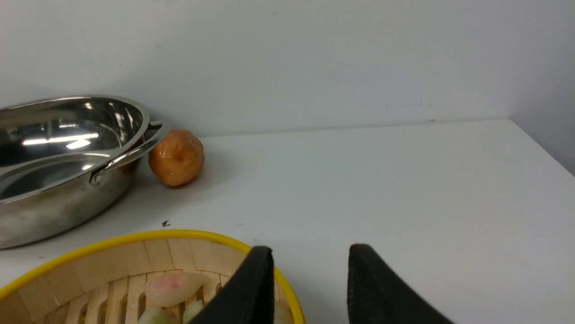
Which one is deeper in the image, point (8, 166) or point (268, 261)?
I think point (8, 166).

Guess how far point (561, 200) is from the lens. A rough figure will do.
The depth is 411 mm.

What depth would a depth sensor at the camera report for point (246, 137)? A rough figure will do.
The camera is 581 mm from point (246, 137).

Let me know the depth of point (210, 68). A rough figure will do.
About 547 mm from the camera.

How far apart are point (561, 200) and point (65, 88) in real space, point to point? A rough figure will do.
Somewhere around 618 mm.

